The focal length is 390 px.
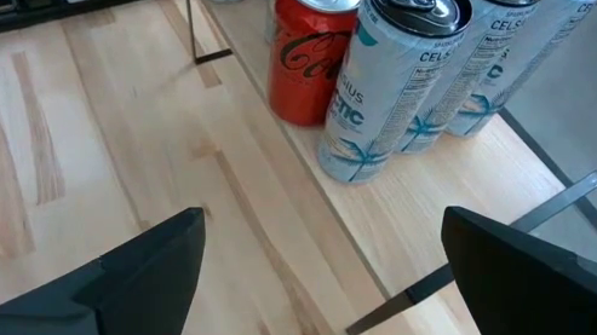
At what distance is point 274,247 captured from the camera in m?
0.435

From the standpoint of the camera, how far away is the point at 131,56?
1.774ft

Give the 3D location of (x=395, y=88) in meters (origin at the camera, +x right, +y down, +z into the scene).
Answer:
(0.053, -0.043, 0.216)

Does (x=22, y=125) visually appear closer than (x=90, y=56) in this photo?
Yes

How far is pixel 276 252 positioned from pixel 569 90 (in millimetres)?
1965

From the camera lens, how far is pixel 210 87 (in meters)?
0.531

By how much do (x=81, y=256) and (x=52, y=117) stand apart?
7.39 inches

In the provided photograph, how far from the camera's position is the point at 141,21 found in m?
0.575

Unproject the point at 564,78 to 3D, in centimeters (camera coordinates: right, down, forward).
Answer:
(127.4, -42.9, 187.1)

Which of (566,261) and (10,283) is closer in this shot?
(566,261)

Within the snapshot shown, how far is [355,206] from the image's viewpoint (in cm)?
30.9

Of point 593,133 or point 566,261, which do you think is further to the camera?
point 593,133

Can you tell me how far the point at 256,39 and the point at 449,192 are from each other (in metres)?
0.229

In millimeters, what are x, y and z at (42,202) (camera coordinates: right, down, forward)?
(-279, 38, 425)

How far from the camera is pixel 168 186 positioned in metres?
0.453

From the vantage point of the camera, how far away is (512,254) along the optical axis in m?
0.079

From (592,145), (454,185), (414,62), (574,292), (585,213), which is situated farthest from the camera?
(592,145)

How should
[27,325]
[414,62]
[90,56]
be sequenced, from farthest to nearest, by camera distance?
[90,56] → [414,62] → [27,325]

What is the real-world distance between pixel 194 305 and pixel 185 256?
336 mm

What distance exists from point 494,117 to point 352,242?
193 mm

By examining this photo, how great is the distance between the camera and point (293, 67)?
0.275m

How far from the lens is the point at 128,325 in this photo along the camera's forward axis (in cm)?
6.6

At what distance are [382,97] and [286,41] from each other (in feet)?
0.261
